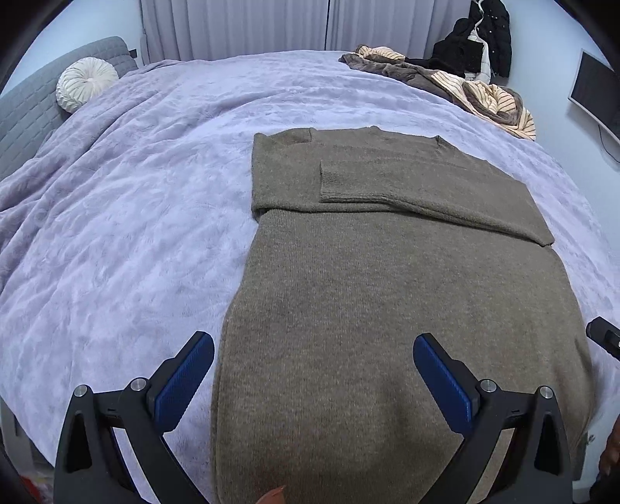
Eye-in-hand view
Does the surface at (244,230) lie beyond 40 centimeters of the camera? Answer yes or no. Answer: no
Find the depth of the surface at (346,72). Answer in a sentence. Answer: From the lens, the surface at (346,72) is about 59.3 centimeters away.
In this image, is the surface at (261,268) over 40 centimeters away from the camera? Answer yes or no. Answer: no
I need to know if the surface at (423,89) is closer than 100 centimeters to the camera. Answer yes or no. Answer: yes
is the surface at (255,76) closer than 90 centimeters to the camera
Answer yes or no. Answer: yes
